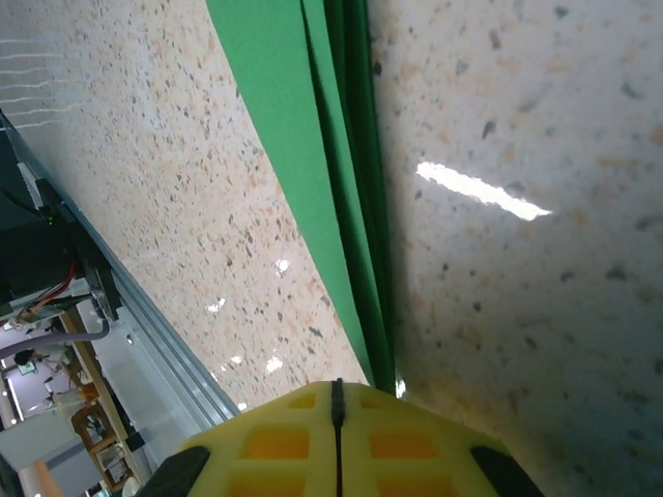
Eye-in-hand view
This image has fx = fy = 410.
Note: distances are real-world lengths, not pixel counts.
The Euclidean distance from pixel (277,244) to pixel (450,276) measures 0.056 m.
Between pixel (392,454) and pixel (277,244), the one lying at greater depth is pixel (277,244).
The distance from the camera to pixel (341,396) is 0.081 m.
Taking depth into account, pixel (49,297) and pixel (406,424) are 0.403 m apart.
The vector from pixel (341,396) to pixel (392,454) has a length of 0.019 m.
